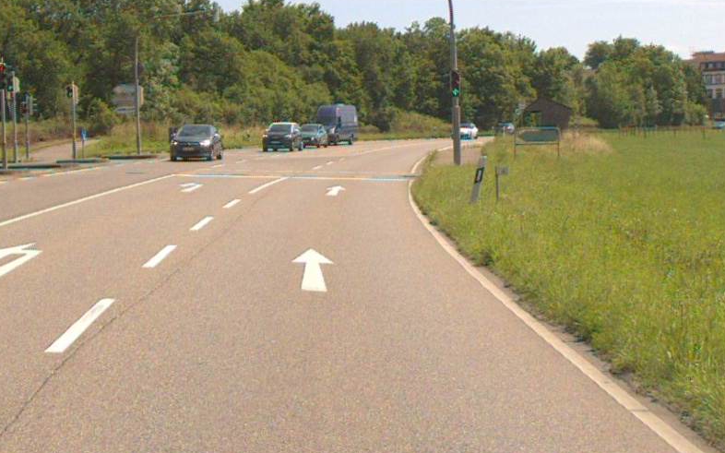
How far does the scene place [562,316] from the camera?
40.7 ft

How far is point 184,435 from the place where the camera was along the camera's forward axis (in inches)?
299

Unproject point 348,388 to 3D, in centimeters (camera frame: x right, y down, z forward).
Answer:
(-9, 92, 897)

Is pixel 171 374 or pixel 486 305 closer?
pixel 171 374

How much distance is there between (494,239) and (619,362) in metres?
8.34

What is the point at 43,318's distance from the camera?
1191 centimetres

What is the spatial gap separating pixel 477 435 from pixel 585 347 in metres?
3.44

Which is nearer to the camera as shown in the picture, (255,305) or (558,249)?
(255,305)

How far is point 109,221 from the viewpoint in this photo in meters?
23.5

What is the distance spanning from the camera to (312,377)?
9.29 metres

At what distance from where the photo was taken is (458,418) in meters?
8.14

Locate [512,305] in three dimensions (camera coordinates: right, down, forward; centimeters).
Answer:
(133, 67, 1340)

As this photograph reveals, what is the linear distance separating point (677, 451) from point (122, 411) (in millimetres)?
2902

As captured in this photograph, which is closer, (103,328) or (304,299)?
(103,328)

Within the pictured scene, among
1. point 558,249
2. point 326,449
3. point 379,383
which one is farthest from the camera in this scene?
point 558,249

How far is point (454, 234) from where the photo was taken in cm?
2186

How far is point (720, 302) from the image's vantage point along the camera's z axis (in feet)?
37.4

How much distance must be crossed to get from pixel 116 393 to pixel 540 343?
368 centimetres

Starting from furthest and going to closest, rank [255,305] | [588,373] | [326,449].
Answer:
[255,305] → [588,373] → [326,449]

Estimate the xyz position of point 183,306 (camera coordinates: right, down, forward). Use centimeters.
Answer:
(-154, 65, 1275)

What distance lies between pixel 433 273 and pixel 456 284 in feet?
3.61

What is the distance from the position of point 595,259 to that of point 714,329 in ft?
16.1

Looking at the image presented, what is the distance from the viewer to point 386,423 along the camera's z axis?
784 centimetres
